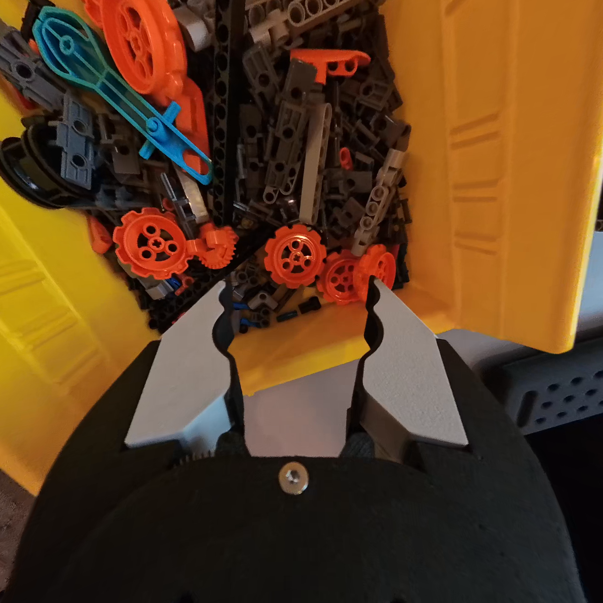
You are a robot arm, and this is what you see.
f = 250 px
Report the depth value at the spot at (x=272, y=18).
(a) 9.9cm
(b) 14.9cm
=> (a) 9.9cm
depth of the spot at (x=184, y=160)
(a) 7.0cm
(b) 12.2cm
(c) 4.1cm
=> (b) 12.2cm
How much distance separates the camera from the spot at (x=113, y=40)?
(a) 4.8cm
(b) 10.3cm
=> (b) 10.3cm
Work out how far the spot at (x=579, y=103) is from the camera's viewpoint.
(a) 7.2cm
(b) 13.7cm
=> (a) 7.2cm
